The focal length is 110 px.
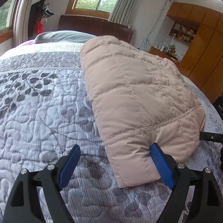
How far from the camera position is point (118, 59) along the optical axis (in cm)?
14.7

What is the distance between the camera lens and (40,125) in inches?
5.22

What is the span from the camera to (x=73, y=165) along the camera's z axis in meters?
0.086

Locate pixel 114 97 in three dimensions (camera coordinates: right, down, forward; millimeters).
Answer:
(3, -16, 119)

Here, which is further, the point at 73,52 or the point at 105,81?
the point at 73,52

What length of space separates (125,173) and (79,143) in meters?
0.074

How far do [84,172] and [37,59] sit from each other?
345 mm

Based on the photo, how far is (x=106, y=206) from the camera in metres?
0.086

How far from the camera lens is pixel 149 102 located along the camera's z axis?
11.9 cm

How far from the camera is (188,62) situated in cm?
149.0

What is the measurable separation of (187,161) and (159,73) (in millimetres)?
179

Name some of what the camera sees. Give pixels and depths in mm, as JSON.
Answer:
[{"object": "beige-pink quilted jacket", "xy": [137, 101], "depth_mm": 115}, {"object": "lilac quilted bedspread", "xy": [29, 120], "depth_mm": 130}]

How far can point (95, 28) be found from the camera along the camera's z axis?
181.5 cm

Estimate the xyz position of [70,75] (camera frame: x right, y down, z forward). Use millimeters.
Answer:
(-102, -88, 236)

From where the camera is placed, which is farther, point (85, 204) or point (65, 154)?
point (65, 154)

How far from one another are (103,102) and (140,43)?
2.978 meters

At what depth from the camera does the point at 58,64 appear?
0.845 feet

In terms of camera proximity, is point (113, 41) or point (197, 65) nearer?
point (113, 41)
